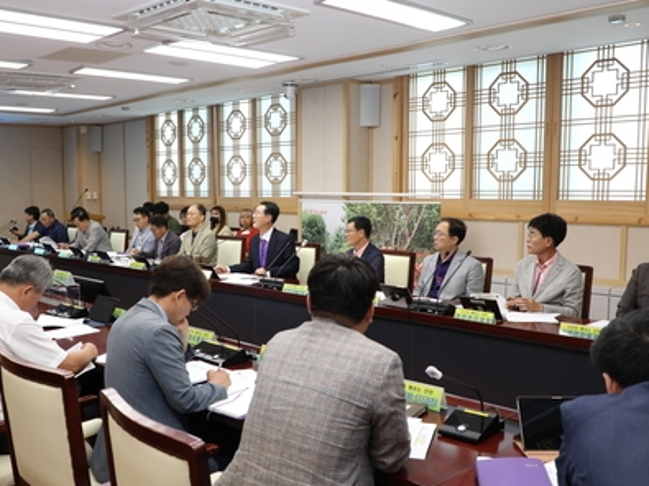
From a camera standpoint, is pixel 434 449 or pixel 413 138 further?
pixel 413 138

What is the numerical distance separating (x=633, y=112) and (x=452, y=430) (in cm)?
491

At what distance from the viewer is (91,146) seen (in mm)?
11792

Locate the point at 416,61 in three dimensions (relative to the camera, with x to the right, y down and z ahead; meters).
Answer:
(0.87, -1.73, 6.52)

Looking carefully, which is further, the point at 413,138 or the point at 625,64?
the point at 413,138

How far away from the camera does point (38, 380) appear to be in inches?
66.4

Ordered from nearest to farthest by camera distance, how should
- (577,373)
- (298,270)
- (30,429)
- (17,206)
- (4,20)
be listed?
(30,429) < (577,373) < (4,20) < (298,270) < (17,206)

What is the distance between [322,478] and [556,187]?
18.0 ft

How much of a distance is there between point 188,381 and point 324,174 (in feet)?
19.7

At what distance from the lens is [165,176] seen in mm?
10616

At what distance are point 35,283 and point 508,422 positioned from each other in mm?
1796

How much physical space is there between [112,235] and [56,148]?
17.9 feet

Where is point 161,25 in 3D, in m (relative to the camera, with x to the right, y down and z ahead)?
(-1.11, -1.48, 4.48)

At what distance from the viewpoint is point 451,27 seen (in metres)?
5.21

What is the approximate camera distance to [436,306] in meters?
3.47

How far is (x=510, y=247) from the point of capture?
677 cm

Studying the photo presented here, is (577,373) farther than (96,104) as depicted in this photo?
No

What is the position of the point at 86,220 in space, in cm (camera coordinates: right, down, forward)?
(-304, -29, 827)

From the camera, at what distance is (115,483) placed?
4.82 ft

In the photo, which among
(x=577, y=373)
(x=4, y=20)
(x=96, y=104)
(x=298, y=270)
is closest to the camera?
(x=577, y=373)

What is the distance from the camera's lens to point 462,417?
80.0 inches

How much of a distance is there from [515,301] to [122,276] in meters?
3.06

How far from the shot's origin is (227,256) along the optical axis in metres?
6.24
